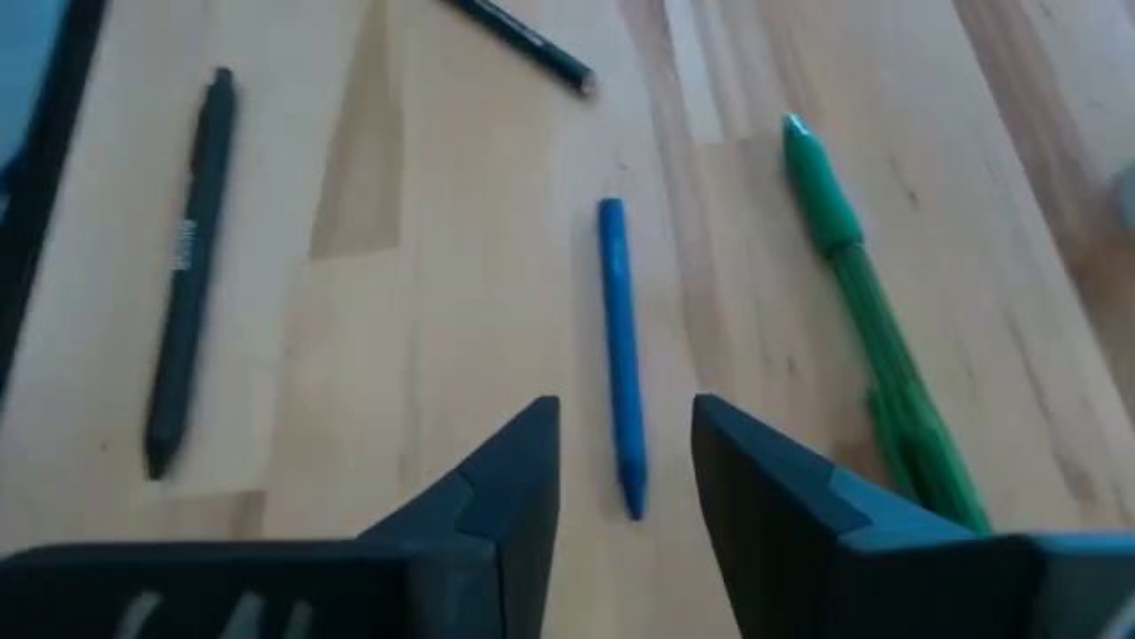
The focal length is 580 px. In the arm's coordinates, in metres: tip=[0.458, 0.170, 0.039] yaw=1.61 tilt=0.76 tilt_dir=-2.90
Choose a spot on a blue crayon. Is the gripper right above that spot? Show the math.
Blue crayon: pixel (618, 338)
Spot straight below the gripper: (648, 452)
Error right in the image ≈ -0.007 m
Error up in the image ≈ 0.030 m
Image right, in the arm's axes = (cos(yaw), sin(yaw)) = (cos(1.61), sin(1.61)) = (-0.039, 0.999)
Image up, in the arm's axes = (-sin(yaw), cos(yaw)) = (-0.999, -0.039)
Move = error right × image right + error up × image up = -0.007 × (-0.039, 0.999) + 0.030 × (-0.999, -0.039) = (-0.030, -0.008) m
Goal = tip + move = (0.458, 0.170) + (-0.030, -0.008) = (0.428, 0.162) m
Length of the move = √((-0.030)² + (-0.008)²) = 0.031 m
Lined up (within 0.02 m)? 0.031 ≥ 0.02, so no
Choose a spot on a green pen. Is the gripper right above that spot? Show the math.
Green pen: pixel (868, 320)
Spot straight below the gripper: (648, 452)
Error right in the image ≈ 0.058 m
Error up in the image ≈ 0.032 m
Image right, in the arm's axes = (cos(yaw), sin(yaw)) = (cos(1.61), sin(1.61)) = (-0.039, 0.999)
Image up, in the arm's axes = (-sin(yaw), cos(yaw)) = (-0.999, -0.039)
Move = error right × image right + error up × image up = 0.058 × (-0.039, 0.999) + 0.032 × (-0.999, -0.039) = (-0.034, 0.057) m
Goal = tip + move = (0.458, 0.170) + (-0.034, 0.057) = (0.424, 0.227) m
Length of the move = √((-0.034)² + 0.057²) = 0.066 m
Lined up (within 0.02 m)? 0.066 ≥ 0.02, so no
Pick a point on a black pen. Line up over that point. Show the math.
Black pen: pixel (187, 267)
Spot straight below the gripper: (648, 452)
Error right in the image ≈ -0.144 m
Error up in the image ≈ 0.060 m
Image right, in the arm's axes = (cos(yaw), sin(yaw)) = (cos(1.61), sin(1.61)) = (-0.039, 0.999)
Image up, in the arm's axes = (-sin(yaw), cos(yaw)) = (-0.999, -0.039)
Move = error right × image right + error up × image up = -0.144 × (-0.039, 0.999) + 0.060 × (-0.999, -0.039) = (-0.054, -0.146) m
Goal = tip + move = (0.458, 0.170) + (-0.054, -0.146) = (0.404, 0.024) m
Length of the move = √((-0.054)² + (-0.146)²) = 0.156 m
Lined up to begin with (within 0.02 m)? 0.156 ≥ 0.02, so no
